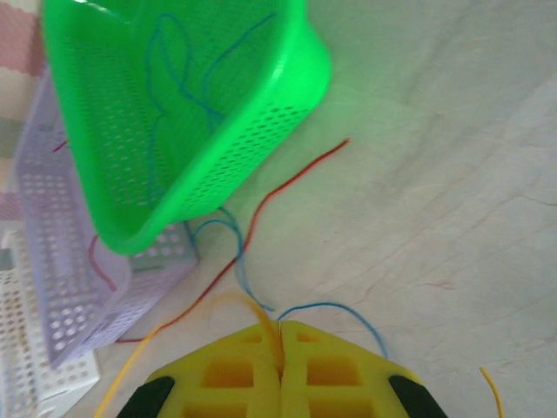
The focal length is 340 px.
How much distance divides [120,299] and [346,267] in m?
0.203

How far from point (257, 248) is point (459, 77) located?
7.89 inches

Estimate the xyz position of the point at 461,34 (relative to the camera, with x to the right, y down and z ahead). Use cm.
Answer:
(11.3, -10.6, 20.4)

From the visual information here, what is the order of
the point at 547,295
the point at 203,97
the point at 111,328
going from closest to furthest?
the point at 547,295 < the point at 203,97 < the point at 111,328

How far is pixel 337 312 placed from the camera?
0.839ft

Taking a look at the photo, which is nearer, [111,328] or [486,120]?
[486,120]

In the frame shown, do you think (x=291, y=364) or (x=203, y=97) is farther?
(x=203, y=97)

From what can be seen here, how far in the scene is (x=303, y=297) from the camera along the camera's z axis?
10.85 inches

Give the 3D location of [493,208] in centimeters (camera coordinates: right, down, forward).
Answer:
(12.4, -0.1, 19.2)

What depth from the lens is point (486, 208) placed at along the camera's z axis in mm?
194

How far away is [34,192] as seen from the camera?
20.80 inches

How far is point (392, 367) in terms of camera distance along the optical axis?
0.067m

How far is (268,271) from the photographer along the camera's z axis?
30.0 cm

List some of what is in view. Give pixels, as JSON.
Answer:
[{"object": "yellow-orange cable", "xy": [236, 299]}]

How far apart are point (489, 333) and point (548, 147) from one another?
106 millimetres

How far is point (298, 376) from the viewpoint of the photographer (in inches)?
2.55

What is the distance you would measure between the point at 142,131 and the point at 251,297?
0.745 feet

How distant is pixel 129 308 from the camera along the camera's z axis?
1.214ft
